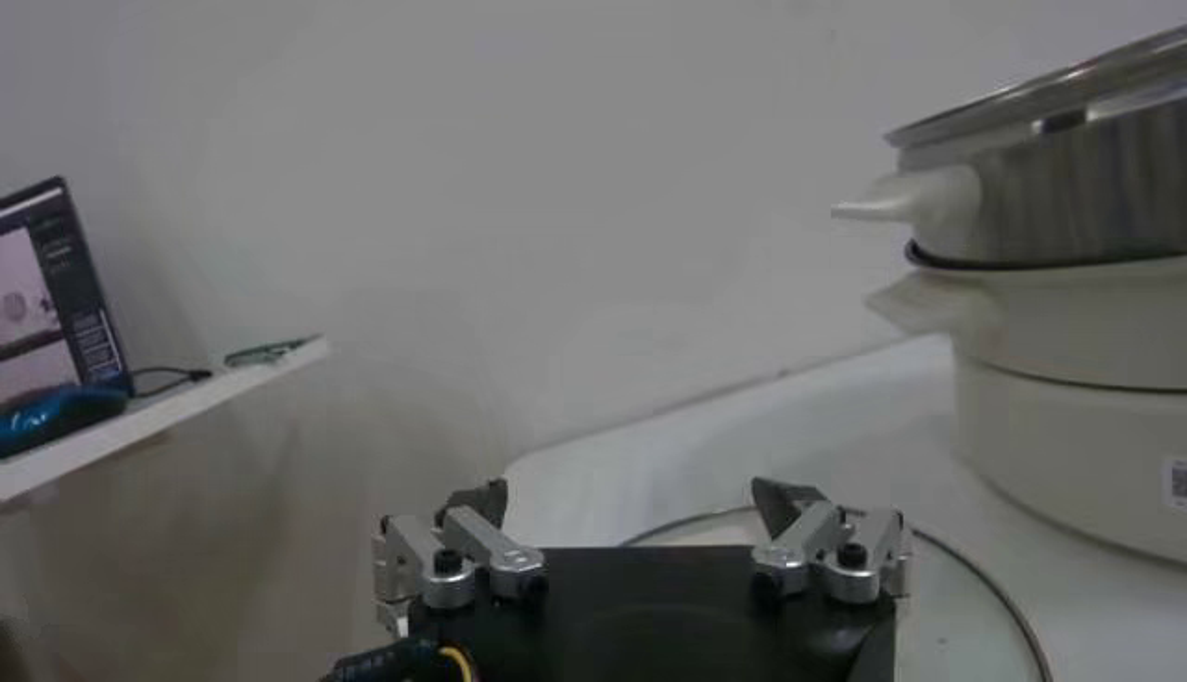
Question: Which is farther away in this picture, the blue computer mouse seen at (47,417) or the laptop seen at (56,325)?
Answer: the laptop

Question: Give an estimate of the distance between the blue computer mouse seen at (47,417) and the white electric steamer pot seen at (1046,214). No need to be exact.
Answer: 0.62 m

